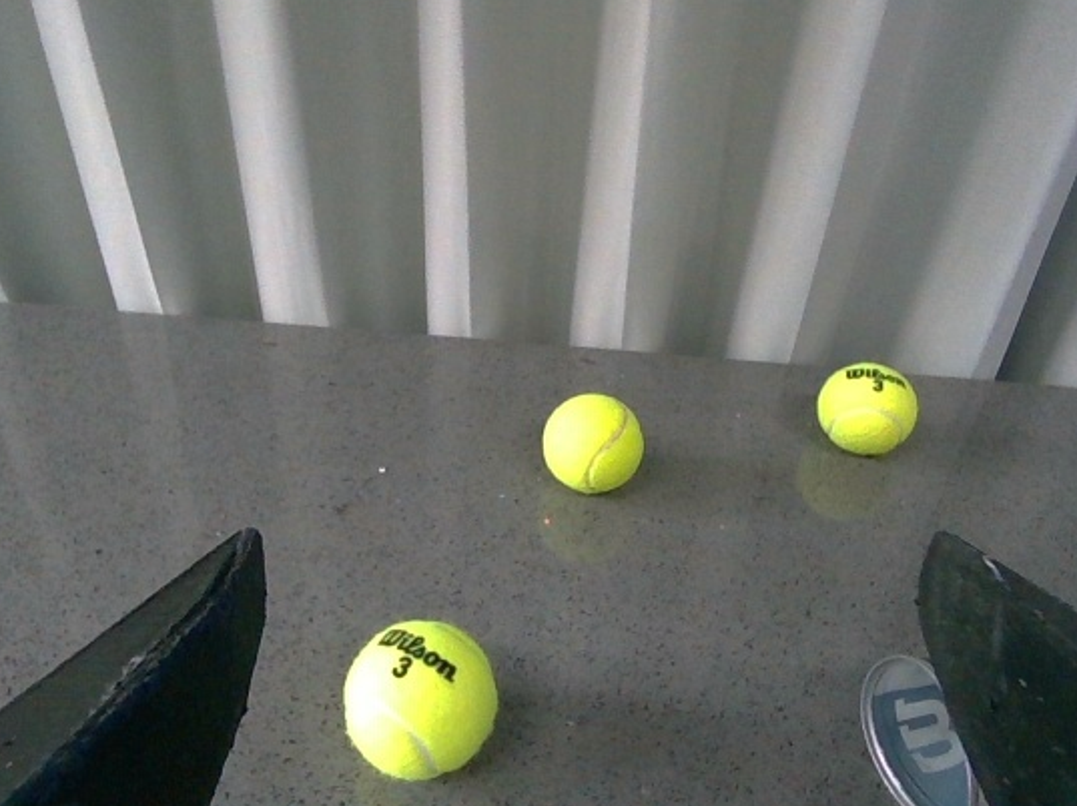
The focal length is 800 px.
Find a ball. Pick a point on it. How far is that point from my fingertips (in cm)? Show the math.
Where the fingertips would meet: at (582, 566), depth ≈ 10.2 cm
Ball: at (422, 684), depth ≈ 33.3 cm
Ahead = object depth − fingertip depth = 33.3 − 10.2 = 23.1 cm
Right of the fingertips ≈ -4.7 cm
Down from the fingertips ≈ 9.8 cm
Total distance = √(ahead² + right² + down²) = √(23.1² + (-4.7)² + 9.8²) = 25.5 cm
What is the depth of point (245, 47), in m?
0.598
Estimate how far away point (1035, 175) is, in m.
0.610
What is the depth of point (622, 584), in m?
0.473
